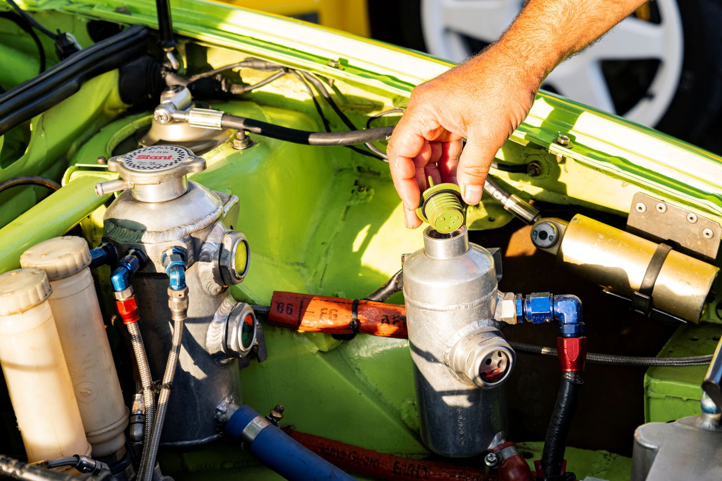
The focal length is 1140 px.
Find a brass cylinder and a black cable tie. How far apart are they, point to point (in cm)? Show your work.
Brass cylinder: pixel (632, 264), depth ≈ 98.5 cm
Black cable tie: pixel (650, 280), depth ≈ 97.7 cm
Offset across the image ≈ 1.9 cm
Depth offset = 98.5 − 97.7 = 0.8 cm
Total distance = √(offset across the image² + depth offset²) = √(1.9² + 0.8²) = 2.1 cm
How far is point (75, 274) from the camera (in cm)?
81.1
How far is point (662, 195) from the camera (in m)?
0.98
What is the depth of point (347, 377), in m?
1.04
